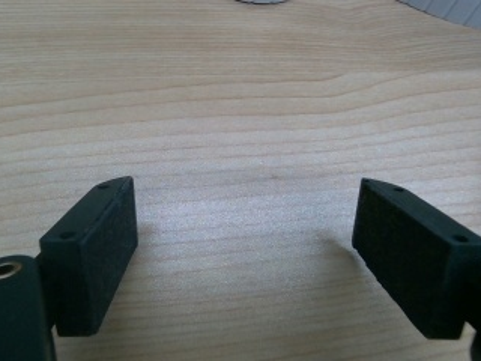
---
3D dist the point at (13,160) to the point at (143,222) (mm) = 55
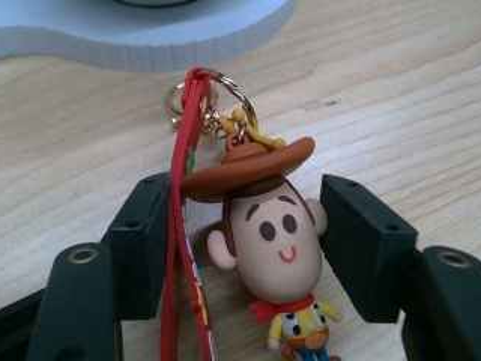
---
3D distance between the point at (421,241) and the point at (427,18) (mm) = 137
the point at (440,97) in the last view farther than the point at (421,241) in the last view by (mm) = 37
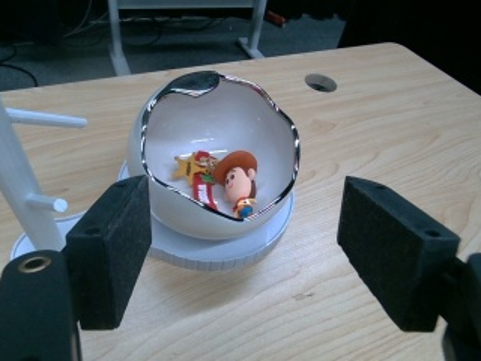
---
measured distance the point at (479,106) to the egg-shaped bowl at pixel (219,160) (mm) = 461
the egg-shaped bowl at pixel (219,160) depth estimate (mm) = 304
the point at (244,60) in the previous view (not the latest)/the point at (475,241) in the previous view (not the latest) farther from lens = point at (244,60) in the previous view (not the latest)
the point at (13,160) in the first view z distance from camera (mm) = 112
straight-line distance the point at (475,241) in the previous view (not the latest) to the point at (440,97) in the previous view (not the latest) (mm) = 72
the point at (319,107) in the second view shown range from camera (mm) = 153
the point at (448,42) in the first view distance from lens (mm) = 170
